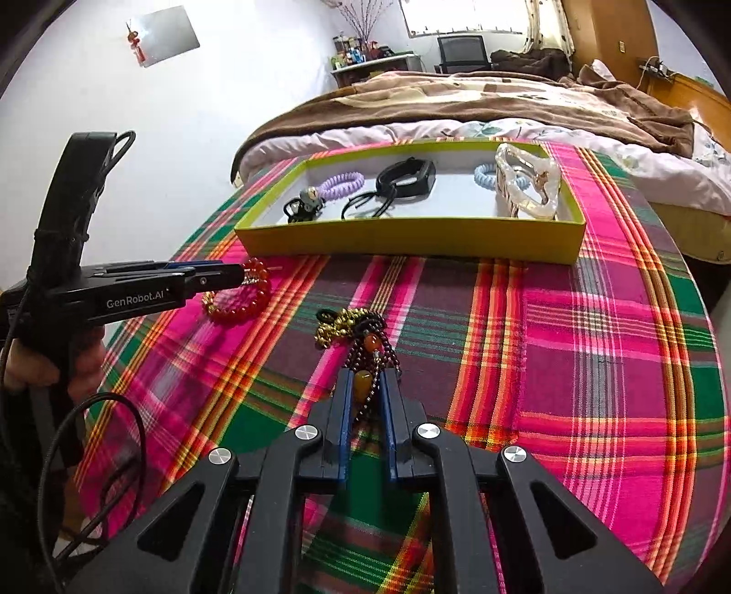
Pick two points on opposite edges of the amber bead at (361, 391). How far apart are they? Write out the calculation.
Physical size ≈ 1.7 cm
Endpoints: (361, 404), (363, 370)
Apparent size = sqrt((363 - 361)^2 + (404 - 370)^2) = 34 px
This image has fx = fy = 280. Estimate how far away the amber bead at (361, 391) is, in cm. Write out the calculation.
Depth = focal length * physical size / apparent size = 280 * 1.7 / 34 = 14.0 cm
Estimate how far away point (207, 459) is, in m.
0.061
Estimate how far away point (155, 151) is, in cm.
93.4
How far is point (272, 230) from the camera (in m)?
0.215
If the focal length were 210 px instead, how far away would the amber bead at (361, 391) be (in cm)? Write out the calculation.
Depth = focal length * physical size / apparent size = 210 * 1.7 / 34 = 10.5 cm
